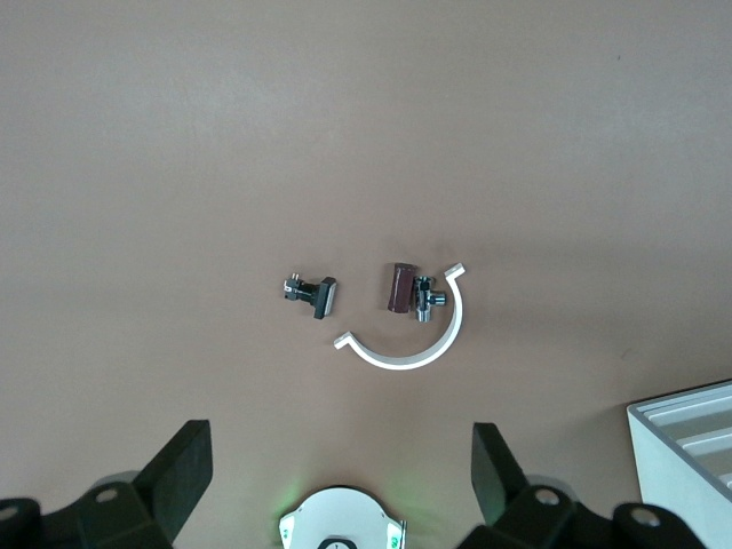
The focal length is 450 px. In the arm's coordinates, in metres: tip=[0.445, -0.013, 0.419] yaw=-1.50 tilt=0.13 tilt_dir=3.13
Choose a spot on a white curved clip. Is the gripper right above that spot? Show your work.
White curved clip: at (390, 363)
Going straight down, the gripper lands at: (365, 255)
Gap right in the picture ≈ 0.033 m
Gap up in the picture ≈ -0.146 m
Picture right, in the arm's axes = (cos(yaw), sin(yaw)) = (cos(-1.50), sin(-1.50)) = (0.071, -0.997)
Picture up, in the arm's axes = (-sin(yaw), cos(yaw)) = (0.997, 0.071)
Move = gap right × picture right + gap up × picture up = 0.033 × (0.071, -0.997) + (-0.146) × (0.997, 0.071) = (-0.143, -0.043) m
New position = tip + move = (0.445, -0.013) + (-0.143, -0.043) = (0.302, -0.056) m
Distance to move = √((-0.143)² + (-0.043)²) = 0.149 m
Lined up (within 0.02 m)? 0.149 ≥ 0.02, so no
